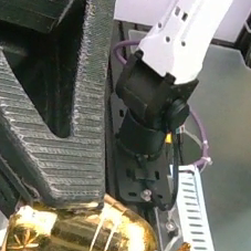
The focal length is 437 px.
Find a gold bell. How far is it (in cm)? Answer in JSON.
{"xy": [83, 247], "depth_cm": 8.9}
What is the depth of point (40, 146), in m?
0.086
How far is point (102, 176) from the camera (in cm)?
9.4
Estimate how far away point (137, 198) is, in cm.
54.7
